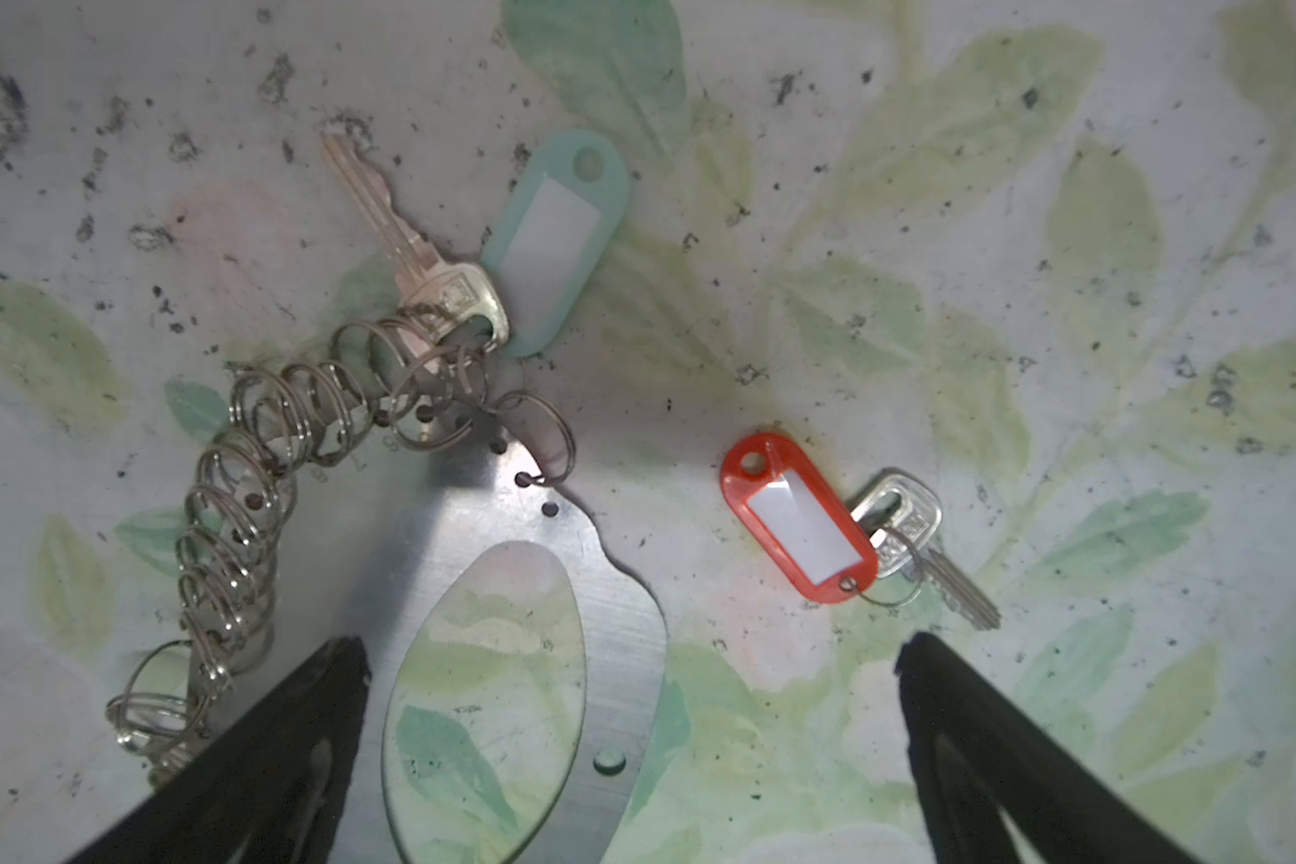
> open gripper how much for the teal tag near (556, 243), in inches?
roughly 0.9 inches
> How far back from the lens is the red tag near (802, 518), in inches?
roughly 5.4 inches
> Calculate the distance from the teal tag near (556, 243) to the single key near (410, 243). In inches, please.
roughly 1.2 inches
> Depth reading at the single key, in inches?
roughly 4.8 inches
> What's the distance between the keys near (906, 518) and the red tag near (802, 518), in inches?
roughly 1.1 inches
